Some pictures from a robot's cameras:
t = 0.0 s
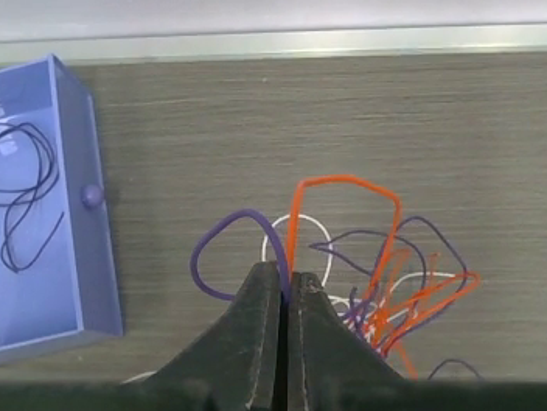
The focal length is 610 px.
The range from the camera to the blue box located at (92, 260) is 470 mm.
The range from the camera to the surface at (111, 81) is 561 mm.
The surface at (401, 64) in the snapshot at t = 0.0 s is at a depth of 524 mm.
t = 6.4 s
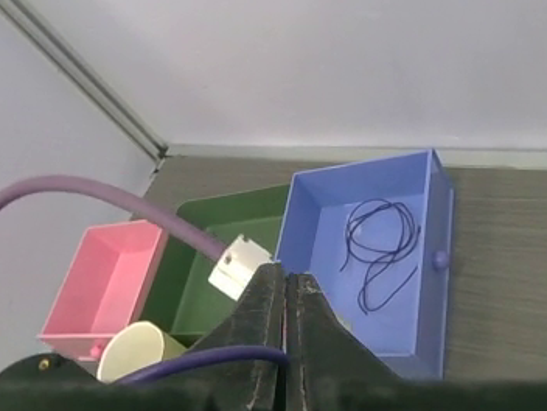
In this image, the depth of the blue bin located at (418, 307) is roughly 524 mm.
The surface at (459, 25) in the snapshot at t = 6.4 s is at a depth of 559 mm.
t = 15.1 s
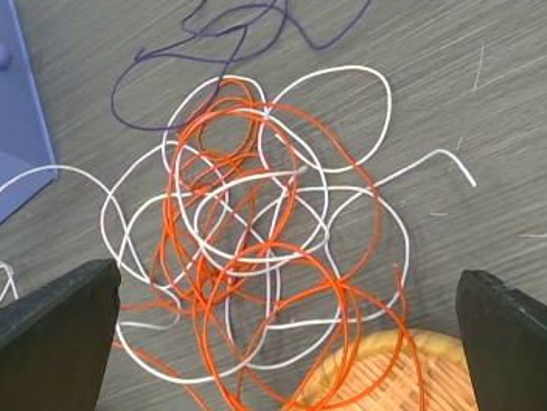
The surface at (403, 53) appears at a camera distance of 341 mm.
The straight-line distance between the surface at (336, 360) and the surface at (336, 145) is 123 mm.
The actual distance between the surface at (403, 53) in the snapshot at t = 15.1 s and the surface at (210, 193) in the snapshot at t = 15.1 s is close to 140 mm.
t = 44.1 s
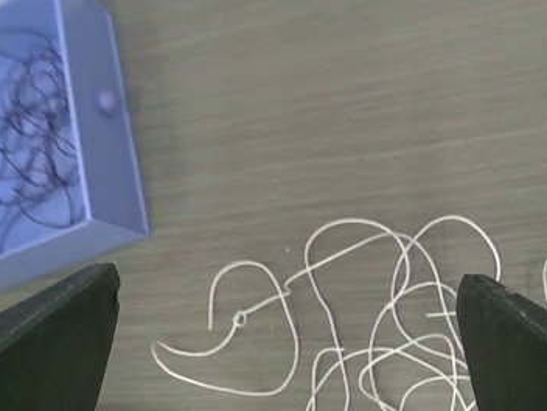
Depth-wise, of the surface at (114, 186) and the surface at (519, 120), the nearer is the surface at (519, 120).
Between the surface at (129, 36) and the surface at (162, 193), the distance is 157 mm.
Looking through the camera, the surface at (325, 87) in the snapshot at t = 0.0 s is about 528 mm away.
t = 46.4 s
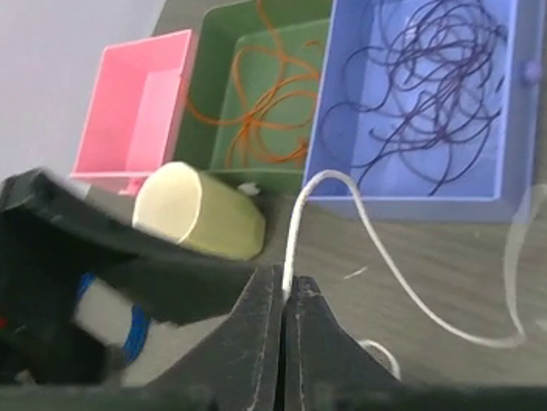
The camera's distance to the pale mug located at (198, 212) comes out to 518 mm.
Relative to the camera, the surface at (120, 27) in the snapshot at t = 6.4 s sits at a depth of 806 mm.
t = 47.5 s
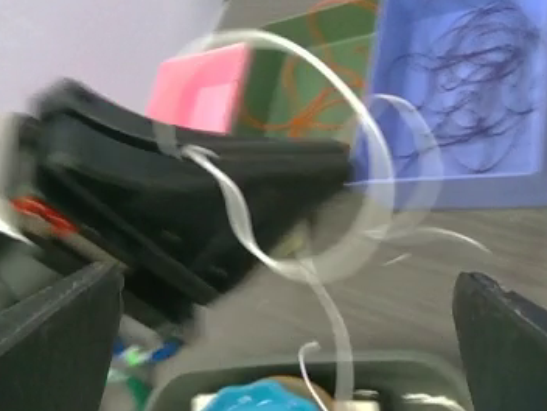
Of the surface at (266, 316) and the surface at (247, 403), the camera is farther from the surface at (266, 316).
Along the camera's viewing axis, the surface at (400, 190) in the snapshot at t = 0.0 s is 494 mm out.
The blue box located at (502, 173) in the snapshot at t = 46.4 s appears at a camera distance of 408 mm.
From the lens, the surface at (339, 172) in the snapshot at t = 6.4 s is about 678 mm away.
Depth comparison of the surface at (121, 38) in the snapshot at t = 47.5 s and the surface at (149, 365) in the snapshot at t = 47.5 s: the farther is the surface at (121, 38) in the snapshot at t = 47.5 s.
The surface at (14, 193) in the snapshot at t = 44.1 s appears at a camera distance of 561 mm.
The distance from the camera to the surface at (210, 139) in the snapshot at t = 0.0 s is 531 mm.
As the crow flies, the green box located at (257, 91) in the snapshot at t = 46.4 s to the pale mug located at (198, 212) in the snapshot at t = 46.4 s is 209 mm.
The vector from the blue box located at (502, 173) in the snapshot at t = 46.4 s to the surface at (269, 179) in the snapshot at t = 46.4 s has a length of 224 mm.
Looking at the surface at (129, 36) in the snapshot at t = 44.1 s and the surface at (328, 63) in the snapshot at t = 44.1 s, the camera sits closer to the surface at (328, 63) in the snapshot at t = 44.1 s.
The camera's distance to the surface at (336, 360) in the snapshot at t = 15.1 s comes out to 280 mm.
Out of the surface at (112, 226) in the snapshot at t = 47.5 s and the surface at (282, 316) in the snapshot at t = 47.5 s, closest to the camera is the surface at (112, 226) in the snapshot at t = 47.5 s.
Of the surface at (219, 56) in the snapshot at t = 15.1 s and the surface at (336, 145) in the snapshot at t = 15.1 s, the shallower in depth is the surface at (336, 145) in the snapshot at t = 15.1 s.
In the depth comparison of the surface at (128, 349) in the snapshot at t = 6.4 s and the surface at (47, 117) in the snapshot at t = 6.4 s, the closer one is the surface at (128, 349) in the snapshot at t = 6.4 s.
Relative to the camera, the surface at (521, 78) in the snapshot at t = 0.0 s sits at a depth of 504 mm.
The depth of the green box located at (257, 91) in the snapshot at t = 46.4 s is 674 mm.
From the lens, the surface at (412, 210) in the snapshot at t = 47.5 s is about 575 mm away.
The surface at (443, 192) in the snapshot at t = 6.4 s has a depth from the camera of 627 mm.
